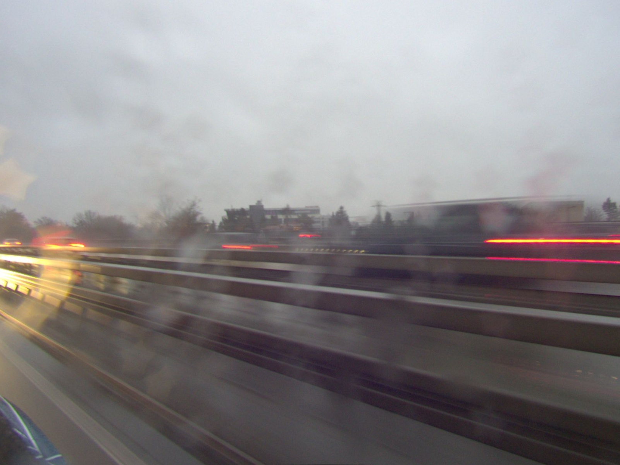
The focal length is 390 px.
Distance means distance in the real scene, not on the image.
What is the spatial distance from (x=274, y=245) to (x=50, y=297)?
25.3ft

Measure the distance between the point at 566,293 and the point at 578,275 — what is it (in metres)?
0.47

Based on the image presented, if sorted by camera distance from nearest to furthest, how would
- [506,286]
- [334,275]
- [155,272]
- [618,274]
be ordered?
[618,274] < [506,286] < [334,275] < [155,272]

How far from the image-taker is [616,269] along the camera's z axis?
278cm

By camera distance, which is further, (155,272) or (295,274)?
(155,272)

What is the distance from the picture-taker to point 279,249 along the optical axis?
1535cm

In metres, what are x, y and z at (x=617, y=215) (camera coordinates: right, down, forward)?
(3.78, -0.20, 4.58)

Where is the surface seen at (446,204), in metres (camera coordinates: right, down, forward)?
(2.13, -0.42, 5.95)

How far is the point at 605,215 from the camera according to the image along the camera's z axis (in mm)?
4666

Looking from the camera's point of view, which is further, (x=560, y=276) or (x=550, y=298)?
(x=550, y=298)

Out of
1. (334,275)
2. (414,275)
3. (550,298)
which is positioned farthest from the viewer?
(334,275)

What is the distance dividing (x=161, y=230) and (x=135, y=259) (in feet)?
225

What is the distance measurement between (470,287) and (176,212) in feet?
234

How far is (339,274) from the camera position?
5111 mm

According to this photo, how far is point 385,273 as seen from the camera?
4.29 metres

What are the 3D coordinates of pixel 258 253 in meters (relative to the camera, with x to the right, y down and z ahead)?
(-1.97, 0.78, 15.04)

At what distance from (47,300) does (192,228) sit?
65.4m

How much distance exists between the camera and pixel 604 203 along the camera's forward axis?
4662mm

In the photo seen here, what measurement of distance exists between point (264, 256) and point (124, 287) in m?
6.22

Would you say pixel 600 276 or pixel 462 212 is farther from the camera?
pixel 462 212

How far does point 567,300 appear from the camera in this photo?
3.33 m

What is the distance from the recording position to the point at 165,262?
336 inches

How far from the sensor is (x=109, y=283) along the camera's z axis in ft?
31.4
